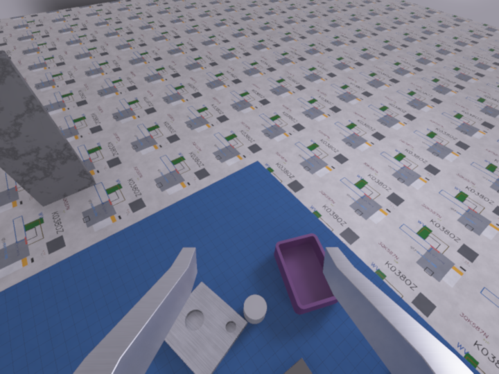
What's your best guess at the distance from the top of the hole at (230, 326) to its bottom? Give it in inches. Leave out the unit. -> 0.4
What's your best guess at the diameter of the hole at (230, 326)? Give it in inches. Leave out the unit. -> 0.6
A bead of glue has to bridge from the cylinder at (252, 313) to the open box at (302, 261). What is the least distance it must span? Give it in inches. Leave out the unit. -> 1.6
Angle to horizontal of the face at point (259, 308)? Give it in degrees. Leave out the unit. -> 0
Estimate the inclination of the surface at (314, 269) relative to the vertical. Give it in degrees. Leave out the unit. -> 90
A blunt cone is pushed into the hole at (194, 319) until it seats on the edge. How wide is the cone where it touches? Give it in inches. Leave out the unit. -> 1.1
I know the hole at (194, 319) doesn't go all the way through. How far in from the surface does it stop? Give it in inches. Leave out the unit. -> 0.4
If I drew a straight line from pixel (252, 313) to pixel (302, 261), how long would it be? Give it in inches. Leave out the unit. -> 4.8
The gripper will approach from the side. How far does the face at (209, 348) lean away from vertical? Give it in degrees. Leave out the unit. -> 90
